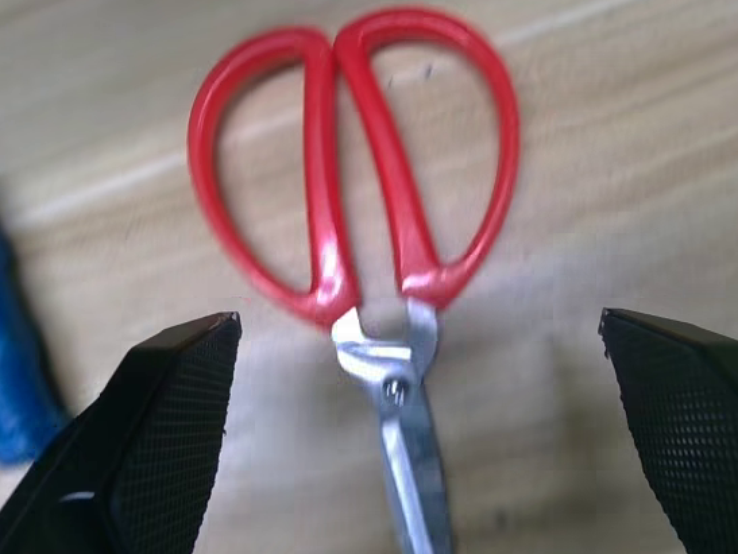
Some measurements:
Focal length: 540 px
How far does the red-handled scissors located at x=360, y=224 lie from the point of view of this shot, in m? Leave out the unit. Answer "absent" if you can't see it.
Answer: 0.149
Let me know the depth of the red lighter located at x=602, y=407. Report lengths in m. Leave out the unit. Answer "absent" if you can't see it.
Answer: absent
